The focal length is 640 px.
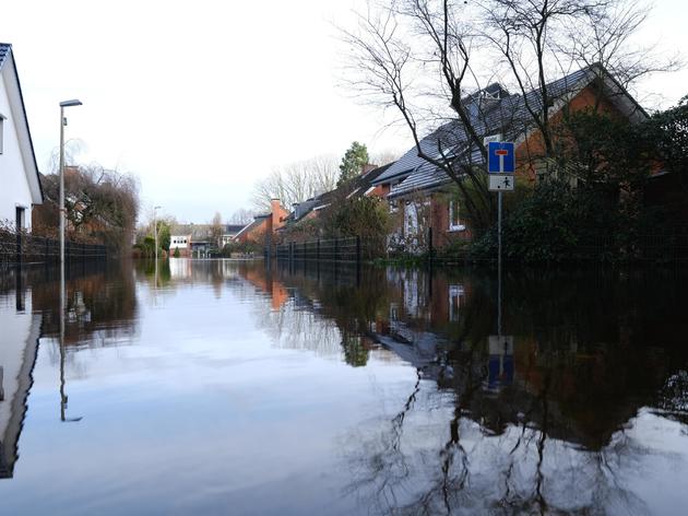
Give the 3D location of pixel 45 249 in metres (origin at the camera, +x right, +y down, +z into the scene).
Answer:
(-11.45, -0.31, 24.52)

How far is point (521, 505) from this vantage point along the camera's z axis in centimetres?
212

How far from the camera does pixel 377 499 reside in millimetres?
2188

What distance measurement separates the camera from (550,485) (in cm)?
227

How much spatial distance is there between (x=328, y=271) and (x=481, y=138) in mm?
6121

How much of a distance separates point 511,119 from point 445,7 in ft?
13.4

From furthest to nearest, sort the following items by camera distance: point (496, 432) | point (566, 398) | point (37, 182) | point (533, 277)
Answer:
point (37, 182), point (533, 277), point (566, 398), point (496, 432)

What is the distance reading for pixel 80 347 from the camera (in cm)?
529

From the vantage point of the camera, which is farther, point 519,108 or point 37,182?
point 37,182

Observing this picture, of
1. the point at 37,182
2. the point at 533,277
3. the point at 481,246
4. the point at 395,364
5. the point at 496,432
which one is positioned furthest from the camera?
the point at 37,182

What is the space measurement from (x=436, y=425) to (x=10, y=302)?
26.3ft

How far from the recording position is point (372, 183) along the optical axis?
136 feet

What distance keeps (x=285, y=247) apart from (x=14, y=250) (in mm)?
21019

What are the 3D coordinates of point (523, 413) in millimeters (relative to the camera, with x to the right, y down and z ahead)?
(876, 759, 3119)

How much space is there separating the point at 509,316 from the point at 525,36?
13.1 m

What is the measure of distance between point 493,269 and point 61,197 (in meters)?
16.4

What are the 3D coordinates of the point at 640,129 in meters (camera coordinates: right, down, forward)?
(7.68, -3.32, 16.56)

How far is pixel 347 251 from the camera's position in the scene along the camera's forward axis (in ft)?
81.5

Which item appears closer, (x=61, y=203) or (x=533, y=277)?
(x=533, y=277)

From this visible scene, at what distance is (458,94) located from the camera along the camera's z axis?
57.8 feet

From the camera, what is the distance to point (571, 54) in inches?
727

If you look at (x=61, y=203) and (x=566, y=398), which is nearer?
(x=566, y=398)

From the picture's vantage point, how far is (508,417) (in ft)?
10.1
